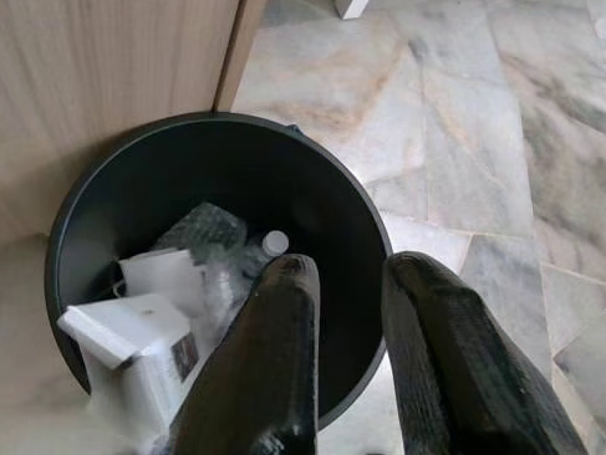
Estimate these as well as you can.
Work out how far point (88, 450) is from the camera's viewpoint.
56.0 cm.

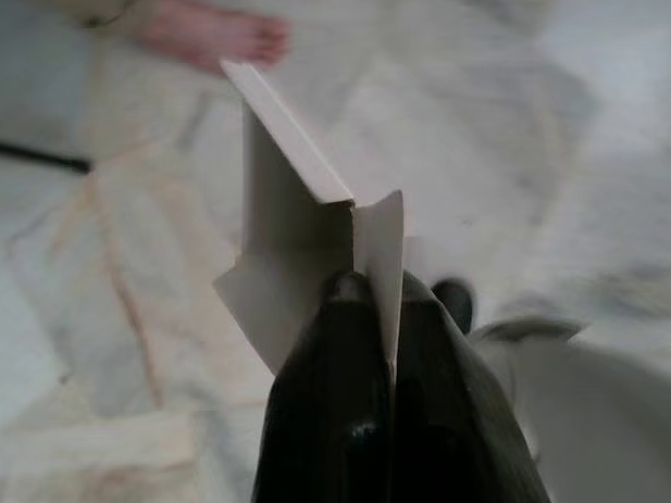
Work out how far point (36, 76) is from the camera's viewpoint.
86.3 cm.

